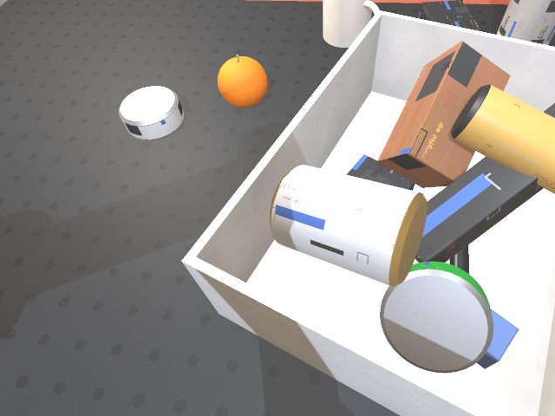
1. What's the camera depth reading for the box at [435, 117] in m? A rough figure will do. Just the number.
0.34
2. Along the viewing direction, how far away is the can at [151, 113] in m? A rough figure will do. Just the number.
0.51
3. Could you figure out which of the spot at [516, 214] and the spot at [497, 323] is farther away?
spot at [516, 214]
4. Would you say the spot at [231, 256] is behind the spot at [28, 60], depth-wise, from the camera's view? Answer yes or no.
No
